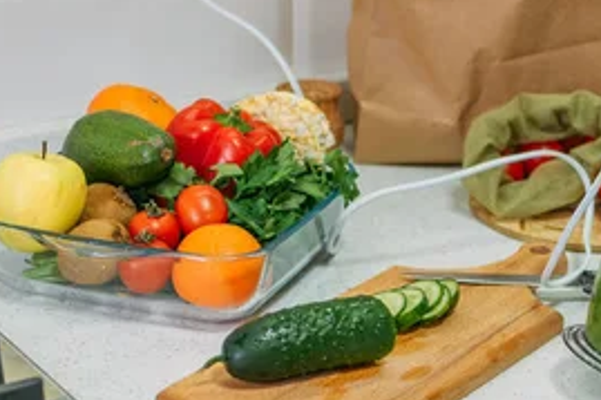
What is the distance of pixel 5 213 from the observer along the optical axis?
1277 millimetres

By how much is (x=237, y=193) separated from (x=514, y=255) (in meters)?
0.23

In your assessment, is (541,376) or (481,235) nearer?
(541,376)

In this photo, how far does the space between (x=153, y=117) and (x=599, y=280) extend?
0.43 meters

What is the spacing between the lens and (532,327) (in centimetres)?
123

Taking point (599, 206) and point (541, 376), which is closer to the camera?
point (541, 376)

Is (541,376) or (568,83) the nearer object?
(541,376)

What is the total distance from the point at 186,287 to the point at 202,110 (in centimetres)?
20

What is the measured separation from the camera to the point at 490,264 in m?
1.37

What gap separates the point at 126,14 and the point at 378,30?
0.23 metres

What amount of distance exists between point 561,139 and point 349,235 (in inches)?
8.6

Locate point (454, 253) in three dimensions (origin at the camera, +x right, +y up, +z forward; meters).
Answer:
(0.13, -0.04, 1.41)

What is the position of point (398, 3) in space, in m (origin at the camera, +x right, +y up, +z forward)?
(0.09, 0.18, 1.53)

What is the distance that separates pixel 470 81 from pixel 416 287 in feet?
1.12

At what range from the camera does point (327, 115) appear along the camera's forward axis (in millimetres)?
1574

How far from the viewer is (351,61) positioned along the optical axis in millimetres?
1602

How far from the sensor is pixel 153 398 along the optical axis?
1169 millimetres

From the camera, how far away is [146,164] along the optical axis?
1314mm

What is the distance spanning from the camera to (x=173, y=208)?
51.9 inches

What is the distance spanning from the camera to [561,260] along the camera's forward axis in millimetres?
1376

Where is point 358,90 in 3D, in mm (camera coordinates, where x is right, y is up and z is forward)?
(54, 101, 1597)
